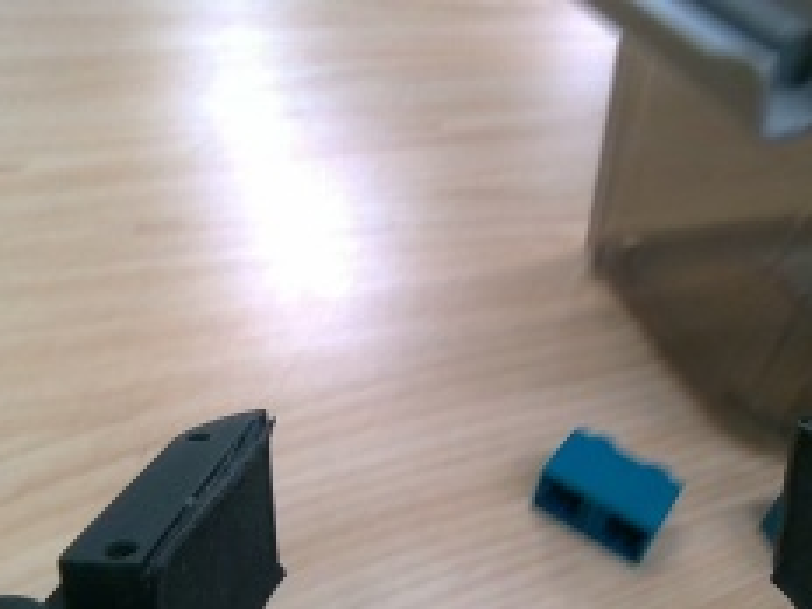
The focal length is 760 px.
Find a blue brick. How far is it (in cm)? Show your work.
Location: (607, 491)
Endpoints: (549, 458), (660, 524)
Size in the image = √((660 − 549)² + (524 − 458)²) = 129 px
Real size ≈ 3.1 cm
Distance from the camera = focal length × real size / size in the image = 760 × 3.1 / 129 = 18.3 cm
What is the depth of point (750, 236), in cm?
19.1
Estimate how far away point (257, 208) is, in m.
0.284
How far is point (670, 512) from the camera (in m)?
0.205
